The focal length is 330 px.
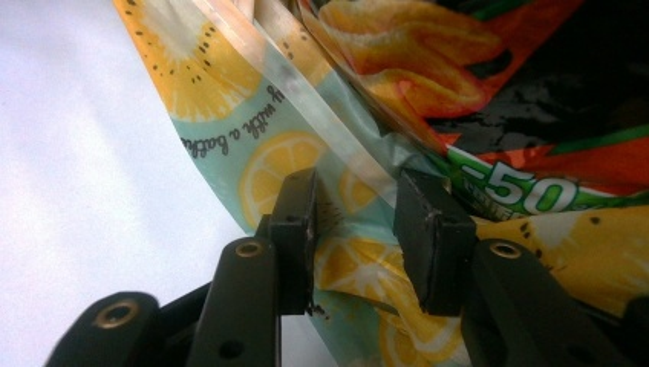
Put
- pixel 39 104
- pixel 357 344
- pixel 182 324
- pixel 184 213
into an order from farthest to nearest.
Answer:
pixel 39 104
pixel 184 213
pixel 357 344
pixel 182 324

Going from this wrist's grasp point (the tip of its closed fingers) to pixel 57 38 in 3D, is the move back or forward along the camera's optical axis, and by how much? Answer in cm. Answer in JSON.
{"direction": "forward", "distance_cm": 4.9}

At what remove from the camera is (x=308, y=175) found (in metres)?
0.093

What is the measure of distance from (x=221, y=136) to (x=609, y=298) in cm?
9.9

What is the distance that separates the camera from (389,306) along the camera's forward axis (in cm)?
8.8

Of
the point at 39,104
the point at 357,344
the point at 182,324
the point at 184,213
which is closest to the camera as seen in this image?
the point at 182,324

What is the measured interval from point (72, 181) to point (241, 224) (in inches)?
2.84

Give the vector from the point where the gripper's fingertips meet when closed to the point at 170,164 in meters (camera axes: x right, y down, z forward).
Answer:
(-0.067, -0.014, 0.014)

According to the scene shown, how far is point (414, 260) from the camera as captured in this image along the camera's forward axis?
0.266 feet

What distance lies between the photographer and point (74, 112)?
139mm

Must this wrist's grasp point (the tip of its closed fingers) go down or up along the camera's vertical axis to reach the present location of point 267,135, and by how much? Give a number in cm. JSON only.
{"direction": "up", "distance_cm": 2.0}

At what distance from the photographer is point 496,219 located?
81 millimetres

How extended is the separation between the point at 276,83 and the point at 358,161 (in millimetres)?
32

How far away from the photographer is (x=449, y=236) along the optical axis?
70 mm

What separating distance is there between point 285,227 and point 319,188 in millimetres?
28

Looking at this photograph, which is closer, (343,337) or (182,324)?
(182,324)

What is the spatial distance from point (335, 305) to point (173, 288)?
0.162 feet

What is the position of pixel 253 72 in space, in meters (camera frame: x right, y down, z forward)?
(-0.020, -0.031, 0.092)

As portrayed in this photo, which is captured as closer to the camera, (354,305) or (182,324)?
(182,324)

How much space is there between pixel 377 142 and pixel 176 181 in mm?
76

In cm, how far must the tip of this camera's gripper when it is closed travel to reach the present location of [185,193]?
5.9

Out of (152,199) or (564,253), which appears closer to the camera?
(564,253)

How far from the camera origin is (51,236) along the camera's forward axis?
0.368 feet

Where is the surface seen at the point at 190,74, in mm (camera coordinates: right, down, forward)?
(-39, -32, 98)

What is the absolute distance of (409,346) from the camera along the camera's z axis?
8.6 centimetres

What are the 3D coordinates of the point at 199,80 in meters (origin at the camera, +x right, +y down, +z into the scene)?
(-0.037, -0.030, 0.098)

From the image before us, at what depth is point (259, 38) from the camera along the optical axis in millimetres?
105
